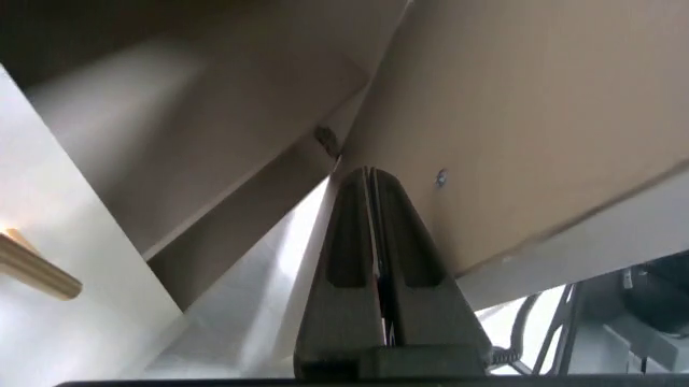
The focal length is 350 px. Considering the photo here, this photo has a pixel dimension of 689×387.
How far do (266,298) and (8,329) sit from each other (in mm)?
531

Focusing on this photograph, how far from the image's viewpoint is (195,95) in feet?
1.318

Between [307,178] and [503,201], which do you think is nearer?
[503,201]

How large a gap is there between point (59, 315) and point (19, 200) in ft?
0.418

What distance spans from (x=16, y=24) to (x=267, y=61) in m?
0.266

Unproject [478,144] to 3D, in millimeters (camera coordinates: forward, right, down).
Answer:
(113, 44, -17)

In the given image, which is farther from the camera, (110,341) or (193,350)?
(193,350)

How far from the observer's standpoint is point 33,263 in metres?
0.148

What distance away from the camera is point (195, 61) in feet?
1.377

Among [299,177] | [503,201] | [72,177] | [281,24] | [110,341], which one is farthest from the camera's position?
[299,177]

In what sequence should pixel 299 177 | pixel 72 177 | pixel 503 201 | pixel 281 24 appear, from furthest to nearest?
pixel 299 177
pixel 281 24
pixel 72 177
pixel 503 201

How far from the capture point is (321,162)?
0.710 m

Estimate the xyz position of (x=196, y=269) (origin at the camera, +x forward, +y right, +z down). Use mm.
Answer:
(571, -242, 117)

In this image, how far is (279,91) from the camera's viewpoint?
44.0cm

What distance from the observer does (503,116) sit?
0.349 feet

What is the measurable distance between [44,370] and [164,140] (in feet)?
0.737

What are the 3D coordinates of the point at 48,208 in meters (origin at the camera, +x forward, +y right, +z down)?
(0.162, -0.139, 0.005)

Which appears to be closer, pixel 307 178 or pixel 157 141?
pixel 157 141

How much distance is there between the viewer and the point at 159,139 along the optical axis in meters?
0.368

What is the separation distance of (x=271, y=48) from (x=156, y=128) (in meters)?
0.186

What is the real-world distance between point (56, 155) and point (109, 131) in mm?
244

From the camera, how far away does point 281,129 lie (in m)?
0.420

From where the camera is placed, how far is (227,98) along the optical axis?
413mm
